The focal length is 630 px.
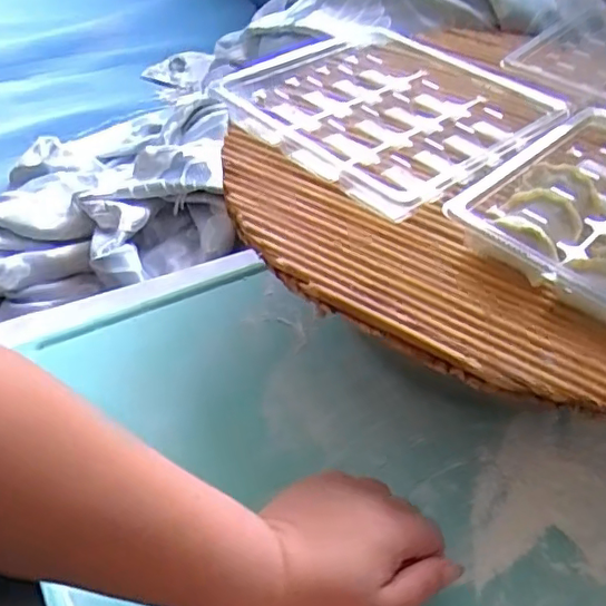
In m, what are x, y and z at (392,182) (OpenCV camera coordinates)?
(0.066, -0.089, 0.463)

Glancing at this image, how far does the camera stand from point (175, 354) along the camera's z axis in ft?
1.58

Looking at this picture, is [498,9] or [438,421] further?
[498,9]

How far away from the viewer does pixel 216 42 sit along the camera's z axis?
120.6cm

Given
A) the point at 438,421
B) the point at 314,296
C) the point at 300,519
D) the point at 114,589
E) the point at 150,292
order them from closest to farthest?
the point at 114,589, the point at 300,519, the point at 314,296, the point at 438,421, the point at 150,292

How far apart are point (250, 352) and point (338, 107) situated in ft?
0.69

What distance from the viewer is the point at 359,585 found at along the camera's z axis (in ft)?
1.00

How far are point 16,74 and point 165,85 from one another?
0.28m

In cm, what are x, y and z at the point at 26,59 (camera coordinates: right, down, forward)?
(-51.8, -45.6, 117.3)

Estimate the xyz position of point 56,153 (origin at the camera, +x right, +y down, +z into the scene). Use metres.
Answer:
(-0.319, -0.193, 0.809)

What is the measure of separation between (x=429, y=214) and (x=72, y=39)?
1064 mm

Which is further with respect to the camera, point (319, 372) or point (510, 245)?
point (319, 372)

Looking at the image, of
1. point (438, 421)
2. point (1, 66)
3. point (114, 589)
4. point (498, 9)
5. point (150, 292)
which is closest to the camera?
point (114, 589)

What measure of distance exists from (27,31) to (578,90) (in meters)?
1.13

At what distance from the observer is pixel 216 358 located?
480 mm

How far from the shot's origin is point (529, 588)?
368mm

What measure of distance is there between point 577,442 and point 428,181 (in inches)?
8.42

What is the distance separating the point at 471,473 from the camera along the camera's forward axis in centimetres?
41.5

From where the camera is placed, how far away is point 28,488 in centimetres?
22.9

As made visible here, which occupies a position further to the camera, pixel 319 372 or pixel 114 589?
pixel 319 372

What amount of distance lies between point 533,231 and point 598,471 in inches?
6.84

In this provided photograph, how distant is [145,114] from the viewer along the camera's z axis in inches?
38.91

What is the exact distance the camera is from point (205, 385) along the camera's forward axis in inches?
18.12
